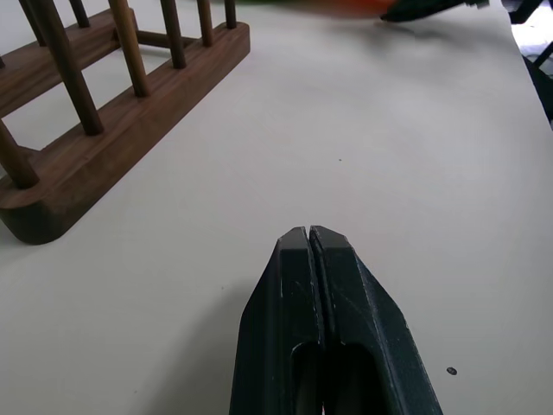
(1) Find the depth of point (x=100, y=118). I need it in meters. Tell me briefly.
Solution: Relative to the camera, point (x=100, y=118) sits at a depth of 0.162 meters.
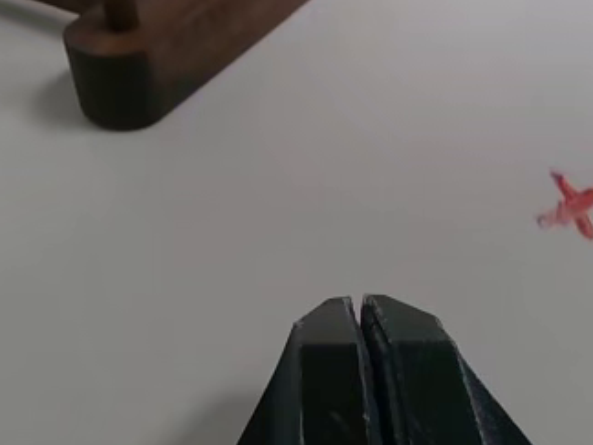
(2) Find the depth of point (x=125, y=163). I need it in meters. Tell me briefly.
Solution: Relative to the camera, point (x=125, y=163) sits at a depth of 0.167 meters.
